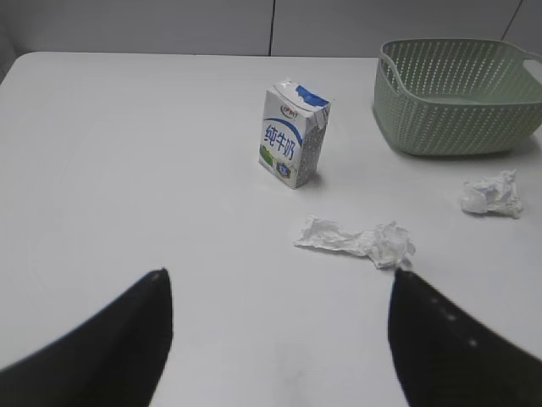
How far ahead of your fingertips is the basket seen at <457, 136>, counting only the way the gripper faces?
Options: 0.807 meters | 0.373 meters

0.373 meters

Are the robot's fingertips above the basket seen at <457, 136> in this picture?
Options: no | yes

no

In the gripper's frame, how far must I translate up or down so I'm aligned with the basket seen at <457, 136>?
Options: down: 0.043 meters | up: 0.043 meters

down: 0.043 meters

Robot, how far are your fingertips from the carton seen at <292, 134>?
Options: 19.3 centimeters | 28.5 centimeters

28.5 centimeters

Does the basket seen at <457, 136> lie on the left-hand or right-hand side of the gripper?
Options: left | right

right

